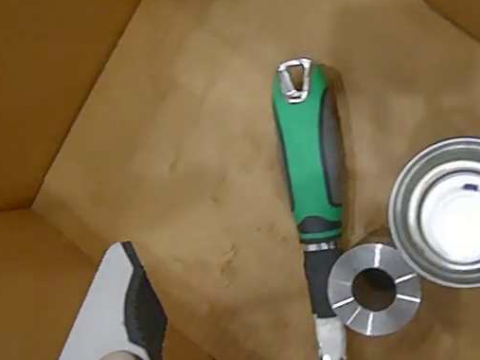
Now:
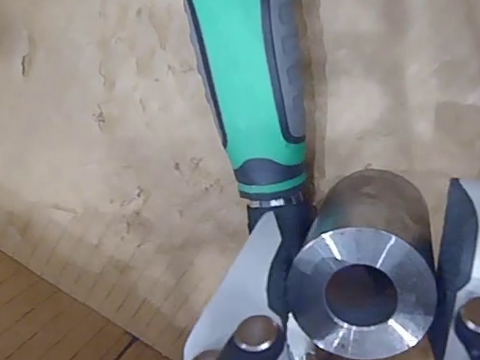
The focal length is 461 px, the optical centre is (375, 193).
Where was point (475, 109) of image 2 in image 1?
hidden
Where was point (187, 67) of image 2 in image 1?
[273, 166]
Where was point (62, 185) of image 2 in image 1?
[181, 245]
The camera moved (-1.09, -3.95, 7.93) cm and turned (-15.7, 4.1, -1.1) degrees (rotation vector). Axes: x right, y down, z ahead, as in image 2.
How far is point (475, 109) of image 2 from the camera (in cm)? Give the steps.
Match in image 1: hidden, so can't triangulate
Estimated depth ≈ 15.0 cm
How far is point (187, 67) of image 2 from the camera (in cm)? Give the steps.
Match in image 1: (273, 166)
Lens distortion: small
With the camera's turn undone = (273, 166) rotated by (15.7, -4.1, 1.1) degrees = (232, 29)
Parallax in x = 232 - 187 = 45 px
Pixels from centre = 232 - 375 = -143 px
Depth = (focal length × move right - pixels from centre × move ahead) / parallax = (461 × (-1.09) - (-143) × 7.93) / 45 = (-502.49 - (-1133.99)) / 45 = 631.5 / 45 = 14.0 cm
